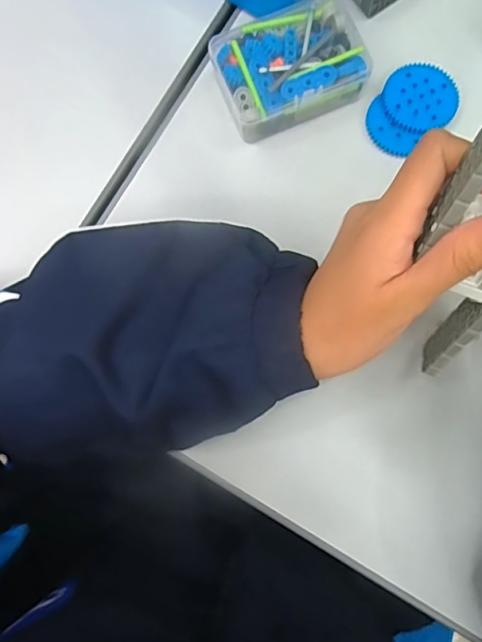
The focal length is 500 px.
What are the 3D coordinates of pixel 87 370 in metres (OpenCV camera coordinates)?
(-0.080, 0.025, 0.259)

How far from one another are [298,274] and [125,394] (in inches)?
4.33

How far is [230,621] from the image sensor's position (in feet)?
1.130

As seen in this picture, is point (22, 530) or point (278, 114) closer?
point (22, 530)

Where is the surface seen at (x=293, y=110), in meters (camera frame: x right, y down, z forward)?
(0.034, -0.137, 0.318)

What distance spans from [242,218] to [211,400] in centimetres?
15.5

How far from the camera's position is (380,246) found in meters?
0.211

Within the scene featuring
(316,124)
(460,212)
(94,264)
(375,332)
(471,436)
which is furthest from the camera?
(316,124)

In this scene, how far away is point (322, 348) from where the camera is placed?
23.4 cm

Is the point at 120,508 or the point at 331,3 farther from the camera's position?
the point at 120,508

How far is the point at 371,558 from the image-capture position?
1.009ft

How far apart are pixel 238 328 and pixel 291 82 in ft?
0.571

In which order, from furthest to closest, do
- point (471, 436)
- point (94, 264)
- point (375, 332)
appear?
point (471, 436) > point (94, 264) > point (375, 332)

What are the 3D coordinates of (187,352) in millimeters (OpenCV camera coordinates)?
(-27, 16, 247)

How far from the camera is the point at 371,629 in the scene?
36.9cm

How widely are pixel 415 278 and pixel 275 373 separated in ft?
0.268

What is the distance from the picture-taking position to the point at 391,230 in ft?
0.687

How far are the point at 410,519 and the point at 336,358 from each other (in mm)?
143

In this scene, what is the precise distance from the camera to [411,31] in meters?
0.352

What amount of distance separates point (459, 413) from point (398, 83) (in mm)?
225

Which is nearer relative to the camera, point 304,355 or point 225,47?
point 304,355

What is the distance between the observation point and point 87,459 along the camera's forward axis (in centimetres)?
32.1

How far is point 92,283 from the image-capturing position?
269 mm
